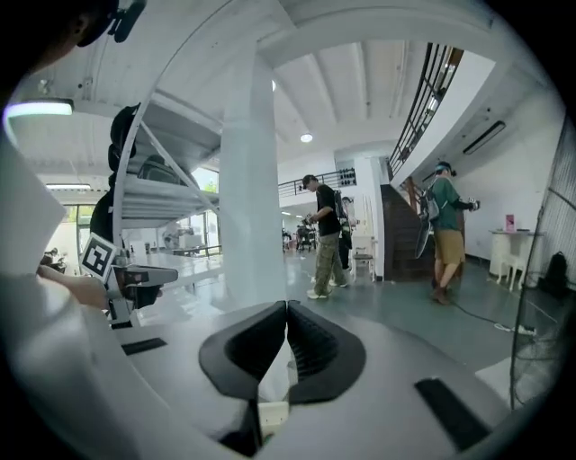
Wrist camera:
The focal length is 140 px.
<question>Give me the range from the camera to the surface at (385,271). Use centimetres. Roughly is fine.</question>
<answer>Maybe 205 cm.</answer>
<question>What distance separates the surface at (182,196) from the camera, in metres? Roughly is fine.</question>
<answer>0.64 m or so.</answer>
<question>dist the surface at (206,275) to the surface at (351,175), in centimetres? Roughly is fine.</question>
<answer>Somewhere around 713 cm.</answer>
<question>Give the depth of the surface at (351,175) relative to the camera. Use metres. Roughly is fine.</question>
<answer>Close to 6.06 m.</answer>
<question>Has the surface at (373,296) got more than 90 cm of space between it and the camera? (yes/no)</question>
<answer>yes</answer>
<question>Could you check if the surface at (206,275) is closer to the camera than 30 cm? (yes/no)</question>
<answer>no</answer>
